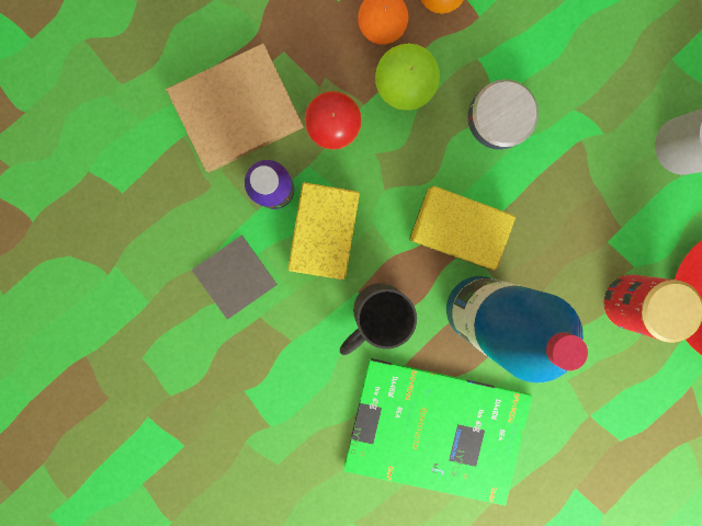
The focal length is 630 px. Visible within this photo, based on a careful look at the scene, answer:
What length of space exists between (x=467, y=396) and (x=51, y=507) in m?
0.57

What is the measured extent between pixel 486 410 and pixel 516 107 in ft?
1.29

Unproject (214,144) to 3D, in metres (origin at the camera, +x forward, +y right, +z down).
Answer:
(0.789, -0.172, -0.150)

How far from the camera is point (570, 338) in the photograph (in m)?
0.53

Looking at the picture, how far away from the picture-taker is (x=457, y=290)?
0.80 m

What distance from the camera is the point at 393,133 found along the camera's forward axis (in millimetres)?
820

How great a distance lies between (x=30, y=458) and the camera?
81.9 centimetres

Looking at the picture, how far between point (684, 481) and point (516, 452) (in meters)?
0.24

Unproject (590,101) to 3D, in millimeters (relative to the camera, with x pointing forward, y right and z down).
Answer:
(830, 317, -214)

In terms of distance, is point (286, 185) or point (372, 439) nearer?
point (286, 185)

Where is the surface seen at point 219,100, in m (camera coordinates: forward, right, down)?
(0.787, -0.165, -0.205)

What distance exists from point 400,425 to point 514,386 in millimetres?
163

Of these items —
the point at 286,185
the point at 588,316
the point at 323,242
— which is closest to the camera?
the point at 286,185

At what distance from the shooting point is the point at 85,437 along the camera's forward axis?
82.1 centimetres

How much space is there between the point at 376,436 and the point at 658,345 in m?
0.40

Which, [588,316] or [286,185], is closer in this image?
[286,185]

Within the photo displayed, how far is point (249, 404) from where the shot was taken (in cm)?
82.8

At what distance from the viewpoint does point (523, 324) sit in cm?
57.4

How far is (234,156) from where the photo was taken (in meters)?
0.79

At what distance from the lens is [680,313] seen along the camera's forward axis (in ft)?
2.41

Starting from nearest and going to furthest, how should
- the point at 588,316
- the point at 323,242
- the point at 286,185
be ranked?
1. the point at 286,185
2. the point at 323,242
3. the point at 588,316

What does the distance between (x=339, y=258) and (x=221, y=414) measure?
0.861 feet
